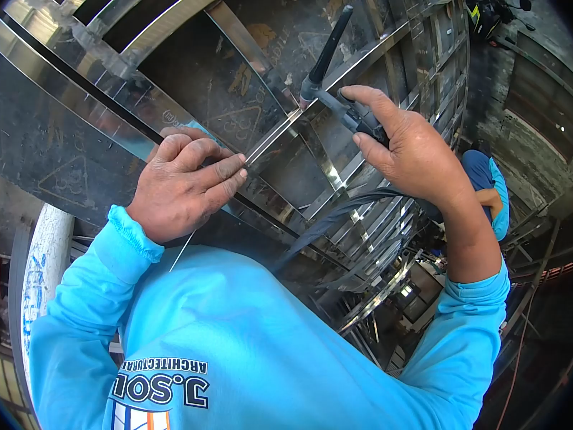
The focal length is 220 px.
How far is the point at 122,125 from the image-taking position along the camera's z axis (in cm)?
15.9

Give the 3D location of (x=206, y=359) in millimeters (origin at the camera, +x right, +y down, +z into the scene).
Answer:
(-67, 123, 149)

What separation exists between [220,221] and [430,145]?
34.7 centimetres

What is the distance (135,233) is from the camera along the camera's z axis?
19.3cm

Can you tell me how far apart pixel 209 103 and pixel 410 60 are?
47.3 centimetres

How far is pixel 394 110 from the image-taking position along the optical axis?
0.172 m

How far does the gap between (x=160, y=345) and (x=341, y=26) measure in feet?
1.055

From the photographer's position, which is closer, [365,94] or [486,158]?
[365,94]

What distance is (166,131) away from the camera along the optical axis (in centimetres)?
20.5

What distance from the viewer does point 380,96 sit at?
0.566 feet

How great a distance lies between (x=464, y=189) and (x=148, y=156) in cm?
32.7

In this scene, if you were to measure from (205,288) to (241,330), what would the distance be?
8.6cm

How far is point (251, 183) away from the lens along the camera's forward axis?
316 mm

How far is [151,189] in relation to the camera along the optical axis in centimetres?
19.7

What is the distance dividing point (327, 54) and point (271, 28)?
0.384ft

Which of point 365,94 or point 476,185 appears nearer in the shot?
point 365,94

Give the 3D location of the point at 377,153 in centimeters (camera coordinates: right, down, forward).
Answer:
(9.2, -6.1, 20.5)

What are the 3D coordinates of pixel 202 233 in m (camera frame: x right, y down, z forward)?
(-0.150, 0.033, 0.375)

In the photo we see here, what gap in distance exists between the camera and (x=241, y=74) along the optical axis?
24.9 cm

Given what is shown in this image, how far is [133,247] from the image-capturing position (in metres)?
0.193
